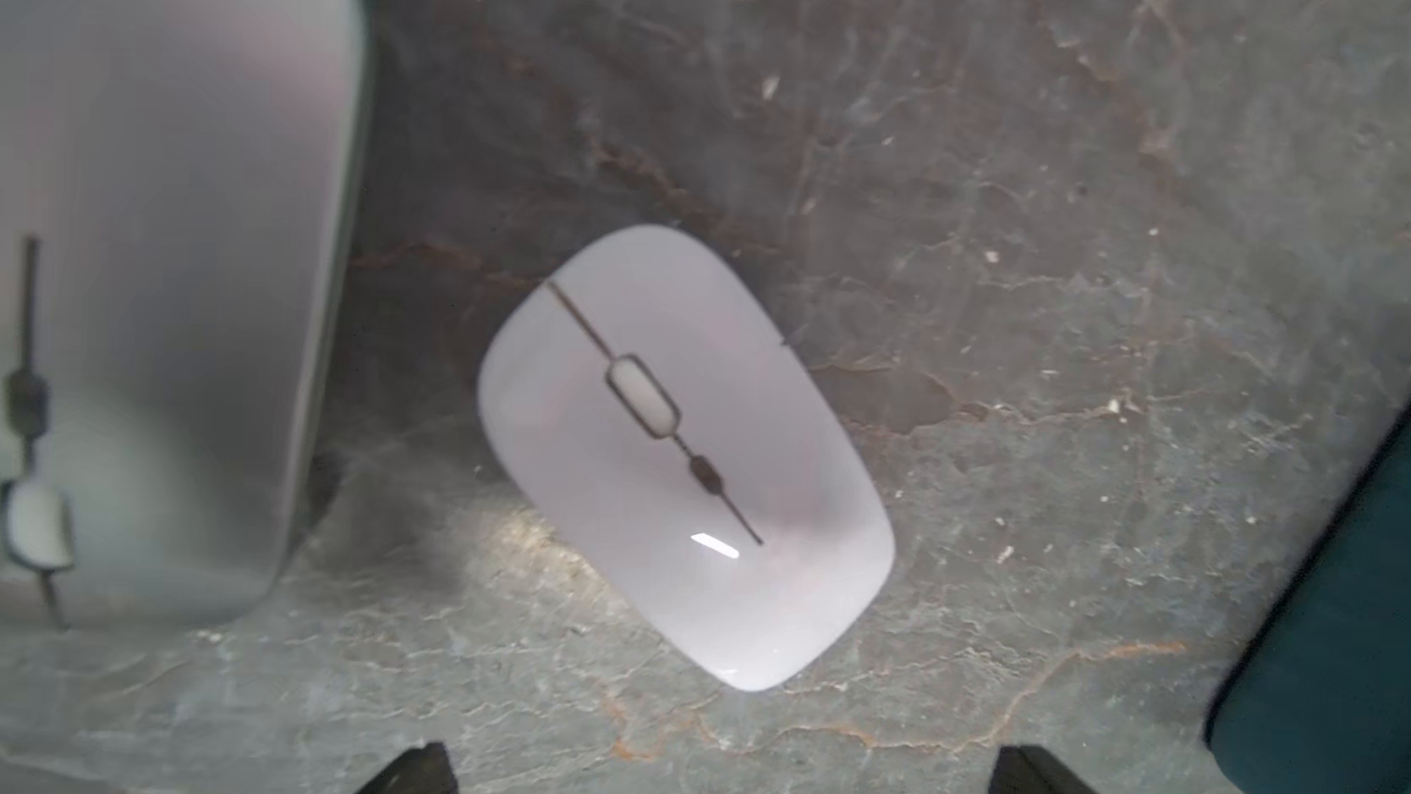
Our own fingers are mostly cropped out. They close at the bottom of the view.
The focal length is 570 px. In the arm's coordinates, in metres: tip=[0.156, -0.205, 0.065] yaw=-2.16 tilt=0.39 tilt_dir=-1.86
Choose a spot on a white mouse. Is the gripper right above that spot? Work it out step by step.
White mouse: at (661, 427)
Going straight down, the gripper lands at: (632, 600)
Error right in the image ≈ 0.003 m
Error up in the image ≈ 0.050 m
Image right, in the arm's axes = (cos(yaw), sin(yaw)) = (cos(-2.16), sin(-2.16)) = (-0.556, -0.831)
Image up, in the arm's axes = (-sin(yaw), cos(yaw)) = (0.831, -0.556)
Move = error right × image right + error up × image up = 0.003 × (-0.556, -0.831) + 0.050 × (0.831, -0.556) = (0.040, -0.030) m
New position = tip + move = (0.156, -0.205) + (0.040, -0.030) = (0.196, -0.235) m
Distance to move = √(0.040² + (-0.030)²) = 0.050 m
Lined up (within 0.02 m)? 0.050 ≥ 0.02, so no
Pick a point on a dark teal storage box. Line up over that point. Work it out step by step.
Dark teal storage box: at (1366, 709)
Going straight down, the gripper lands at: (632, 600)
Error right in the image ≈ 0.271 m
Error up in the image ≈ -0.080 m
Image right, in the arm's axes = (cos(yaw), sin(yaw)) = (cos(-2.16), sin(-2.16)) = (-0.556, -0.831)
Image up, in the arm's axes = (-sin(yaw), cos(yaw)) = (0.831, -0.556)
Move = error right × image right + error up × image up = 0.271 × (-0.556, -0.831) + (-0.080) × (0.831, -0.556) = (-0.217, -0.181) m
New position = tip + move = (0.156, -0.205) + (-0.217, -0.181) = (-0.061, -0.386) m
Distance to move = √((-0.217)² + (-0.181)²) = 0.283 m
Lined up before moving (within 0.02 m)? 0.283 ≥ 0.02, so no
